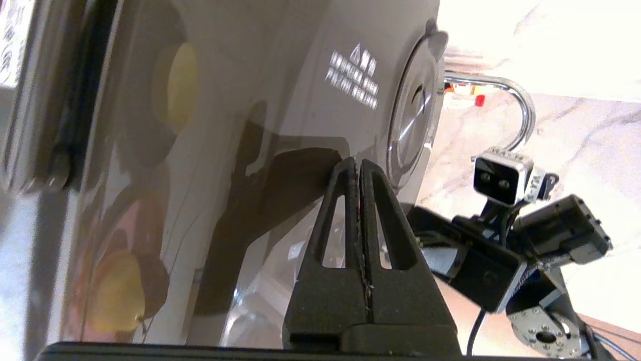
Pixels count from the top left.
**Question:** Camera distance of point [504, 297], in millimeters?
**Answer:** 265 millimeters or so.

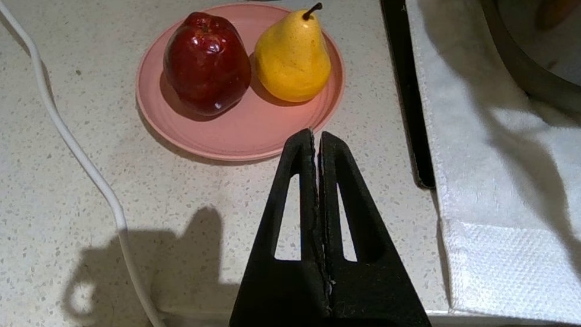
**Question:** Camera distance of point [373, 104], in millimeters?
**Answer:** 366 millimeters or so.

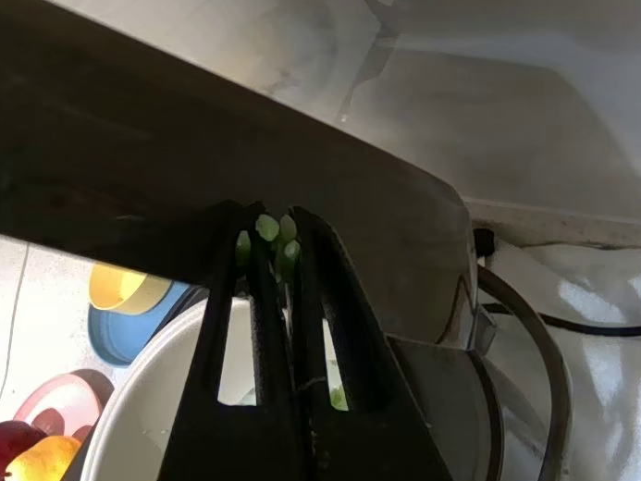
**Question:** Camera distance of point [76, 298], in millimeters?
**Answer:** 747 millimeters or so.

